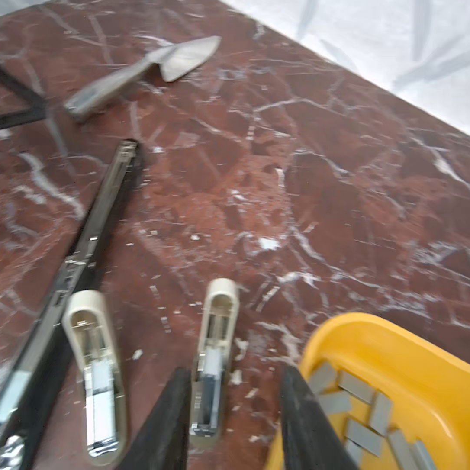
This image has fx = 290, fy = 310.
Q: In the wrist cam view, is the yellow tray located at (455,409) up or down from where the gripper points, and by how much? Use a full sentence.
A: In the eye-in-hand camera, the up/down gap between the gripper's aim and the yellow tray is 143 mm down.
Q: Please report the left/right offset of the yellow tray from the gripper. Use a full sentence.
A: The arm's lateral step to align the jaws with the yellow tray is 176 mm right.
Q: how far is the yellow tray in front of gripper along the direction its pointing
Use a full sentence.
A: The fingertips would draw level with the yellow tray after a forward move of 75 mm.
